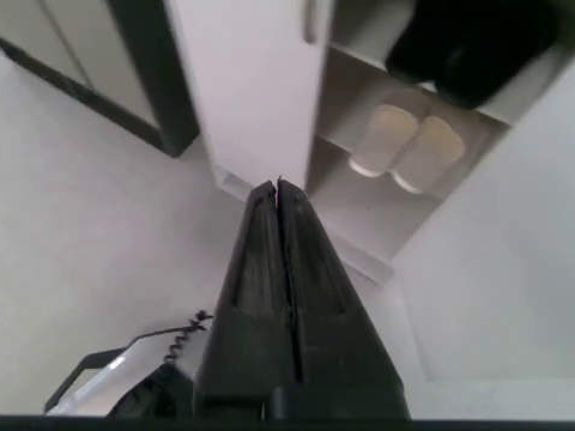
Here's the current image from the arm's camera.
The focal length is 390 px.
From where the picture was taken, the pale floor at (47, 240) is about 110.0 cm away.
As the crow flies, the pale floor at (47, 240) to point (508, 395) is 125.7 cm.
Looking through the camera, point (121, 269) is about 106.3 cm away.
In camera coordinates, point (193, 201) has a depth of 113.0 cm.
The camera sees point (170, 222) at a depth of 111.0 cm.
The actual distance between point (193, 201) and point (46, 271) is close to 47.3 cm.
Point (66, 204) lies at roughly 114.0 cm from the camera.
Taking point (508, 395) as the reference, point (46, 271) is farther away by 16.2 cm.
